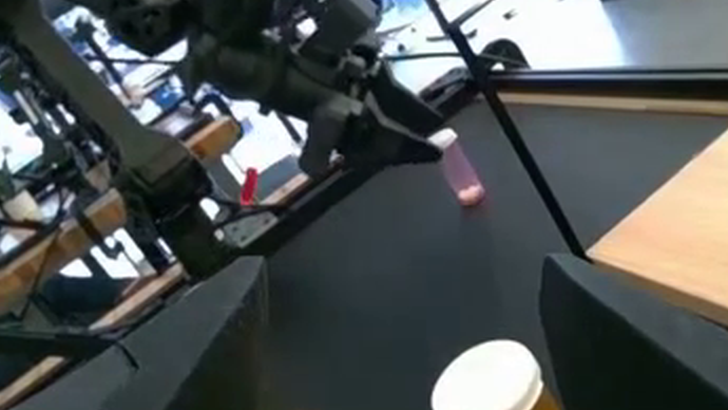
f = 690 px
Prompt: How far to the left or right of where the gripper is pointing is the white cap at (488, 389), in mm? Number only. Count right as positive.
Response: 40

Prompt: How far is the white cap at (488, 389) beyond where the jaws currently end, along the gripper axis, in mm? Number only.
Response: 121

